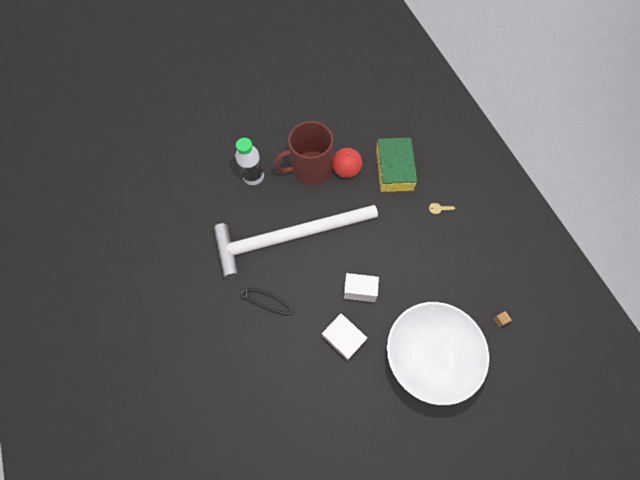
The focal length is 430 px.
Would you mind estimating how wide the sponge at x=396, y=164 is?
7.8 cm.

Would you mind estimating how wide the mug is?
10.2 cm.

What would the sponge at x=396, y=164 measure tip to tip?
11.6 cm.

